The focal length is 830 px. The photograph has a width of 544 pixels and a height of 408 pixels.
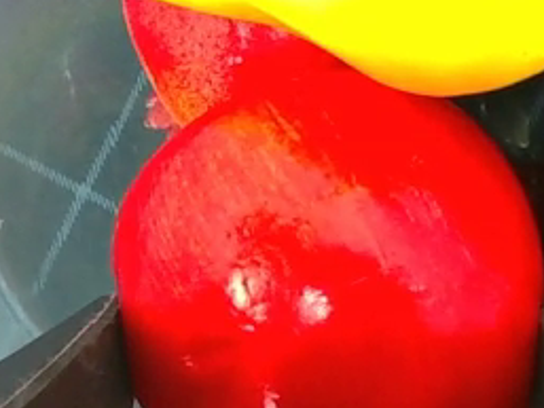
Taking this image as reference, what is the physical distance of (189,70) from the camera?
0.550ft

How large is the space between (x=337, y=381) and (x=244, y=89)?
0.051 meters

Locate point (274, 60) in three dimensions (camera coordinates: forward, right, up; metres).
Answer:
(0.144, 0.001, 0.025)

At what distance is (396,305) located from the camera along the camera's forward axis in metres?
0.115

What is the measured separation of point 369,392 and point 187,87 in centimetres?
7.9

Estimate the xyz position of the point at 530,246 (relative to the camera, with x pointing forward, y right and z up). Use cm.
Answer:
(12.9, 4.1, -0.7)

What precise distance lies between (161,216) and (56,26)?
14.0 centimetres

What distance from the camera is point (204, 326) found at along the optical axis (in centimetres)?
11.9

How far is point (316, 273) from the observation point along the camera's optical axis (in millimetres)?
115

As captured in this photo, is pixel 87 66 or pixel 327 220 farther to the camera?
pixel 87 66

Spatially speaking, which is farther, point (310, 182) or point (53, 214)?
point (53, 214)

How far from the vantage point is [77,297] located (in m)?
0.242

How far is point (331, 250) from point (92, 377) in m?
0.041

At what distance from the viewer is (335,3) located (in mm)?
110

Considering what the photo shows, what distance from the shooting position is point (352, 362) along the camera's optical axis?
0.114m

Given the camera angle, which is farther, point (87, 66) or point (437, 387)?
point (87, 66)

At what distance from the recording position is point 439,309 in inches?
4.59

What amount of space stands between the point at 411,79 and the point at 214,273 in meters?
0.040

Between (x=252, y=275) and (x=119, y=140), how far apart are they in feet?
0.442

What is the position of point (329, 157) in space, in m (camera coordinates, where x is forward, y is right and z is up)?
(0.122, 0.009, 0.007)

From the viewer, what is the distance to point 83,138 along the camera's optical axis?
0.803ft
